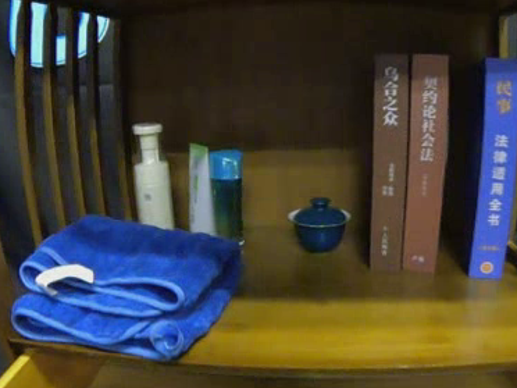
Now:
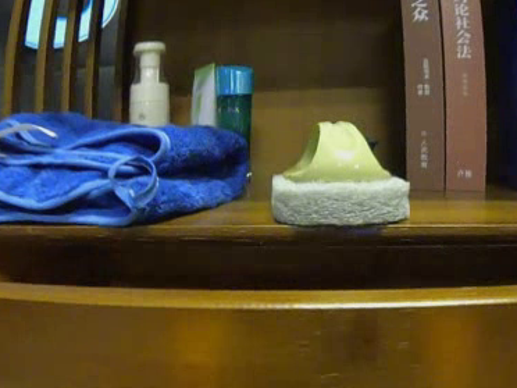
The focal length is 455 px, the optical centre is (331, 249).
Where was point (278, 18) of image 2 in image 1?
[264, 79]
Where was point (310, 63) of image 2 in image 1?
[294, 125]
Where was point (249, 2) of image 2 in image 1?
[236, 60]
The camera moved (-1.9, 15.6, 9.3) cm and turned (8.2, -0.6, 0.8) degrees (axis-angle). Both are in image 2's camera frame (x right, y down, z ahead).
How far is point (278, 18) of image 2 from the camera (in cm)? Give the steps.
Match in image 1: (264, 79)
Lens distortion: too large to triangulate
Estimated depth: about 49.9 cm
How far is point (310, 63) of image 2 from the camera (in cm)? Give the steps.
Match in image 1: (294, 125)
Lens distortion: too large to triangulate
Estimated depth: about 51.2 cm
